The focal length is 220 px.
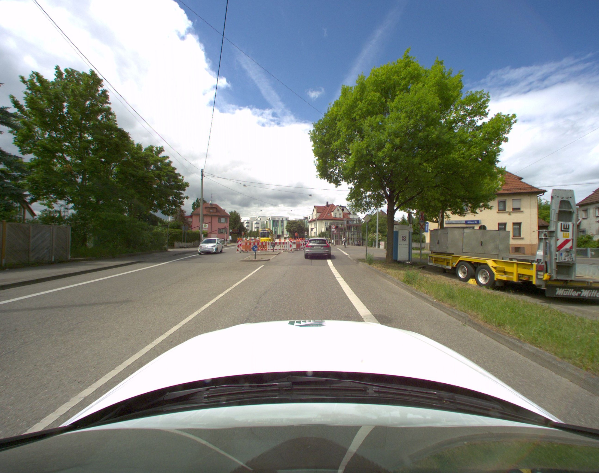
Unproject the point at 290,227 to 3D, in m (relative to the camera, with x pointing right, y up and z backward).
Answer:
(-4.28, 2.56, -73.36)

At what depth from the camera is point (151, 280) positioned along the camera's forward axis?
8.11m

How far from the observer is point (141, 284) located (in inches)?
292

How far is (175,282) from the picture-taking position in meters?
7.71

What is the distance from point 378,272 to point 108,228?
18091mm

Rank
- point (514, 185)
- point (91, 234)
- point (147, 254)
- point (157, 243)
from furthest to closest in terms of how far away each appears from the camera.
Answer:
point (514, 185) > point (157, 243) > point (147, 254) > point (91, 234)

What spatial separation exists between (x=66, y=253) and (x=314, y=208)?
6865 cm

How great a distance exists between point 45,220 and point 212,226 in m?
47.3

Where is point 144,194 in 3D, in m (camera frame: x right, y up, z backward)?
(-12.22, 3.09, -17.14)

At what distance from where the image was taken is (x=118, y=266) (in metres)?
11.9

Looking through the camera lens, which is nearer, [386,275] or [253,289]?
[253,289]

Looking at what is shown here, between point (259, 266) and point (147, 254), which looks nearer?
point (259, 266)

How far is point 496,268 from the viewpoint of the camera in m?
6.84

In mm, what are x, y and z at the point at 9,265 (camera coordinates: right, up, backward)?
(-12390, -1243, -9449)

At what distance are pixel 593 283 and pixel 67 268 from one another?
1878 cm

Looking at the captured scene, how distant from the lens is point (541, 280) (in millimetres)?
5665

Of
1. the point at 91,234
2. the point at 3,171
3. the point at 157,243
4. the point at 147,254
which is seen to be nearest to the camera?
the point at 3,171

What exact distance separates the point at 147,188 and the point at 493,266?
20.6 metres

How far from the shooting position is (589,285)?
5669 millimetres

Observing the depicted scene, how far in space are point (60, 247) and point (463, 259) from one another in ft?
61.5

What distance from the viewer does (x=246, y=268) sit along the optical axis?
1103 cm

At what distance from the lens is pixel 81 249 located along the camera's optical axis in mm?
13431

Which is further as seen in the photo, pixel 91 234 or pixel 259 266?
pixel 91 234
